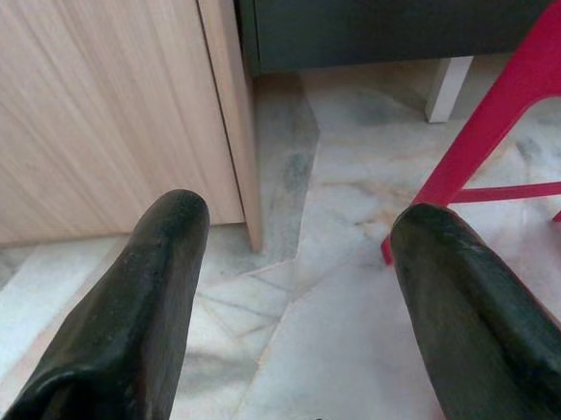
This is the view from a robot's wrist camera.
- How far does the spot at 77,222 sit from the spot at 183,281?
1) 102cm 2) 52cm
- 2)
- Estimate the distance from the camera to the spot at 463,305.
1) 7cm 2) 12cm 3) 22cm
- 1)
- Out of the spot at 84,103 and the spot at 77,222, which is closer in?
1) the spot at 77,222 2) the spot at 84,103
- 2)
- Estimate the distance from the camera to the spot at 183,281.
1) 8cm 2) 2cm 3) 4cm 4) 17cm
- 1)
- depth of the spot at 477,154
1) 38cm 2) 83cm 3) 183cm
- 1)
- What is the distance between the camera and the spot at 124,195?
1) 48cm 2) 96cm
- 1)
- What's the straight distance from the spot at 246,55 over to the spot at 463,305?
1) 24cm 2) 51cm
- 2)
